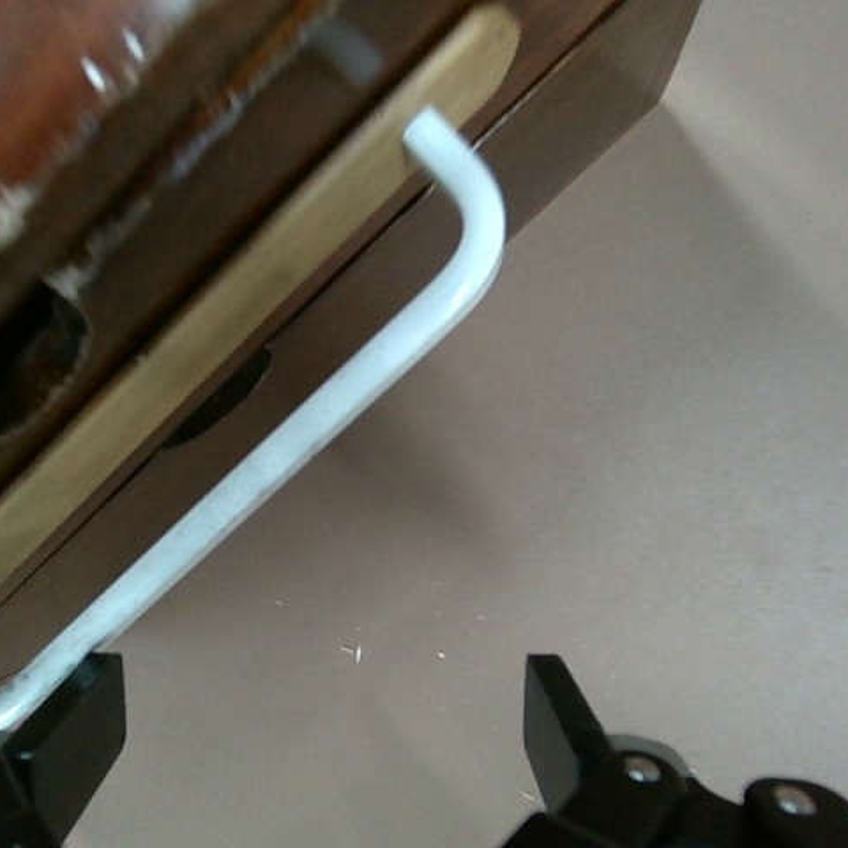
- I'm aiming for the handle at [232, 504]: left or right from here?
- Left
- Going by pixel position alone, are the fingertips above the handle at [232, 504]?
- No
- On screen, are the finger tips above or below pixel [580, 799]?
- Above
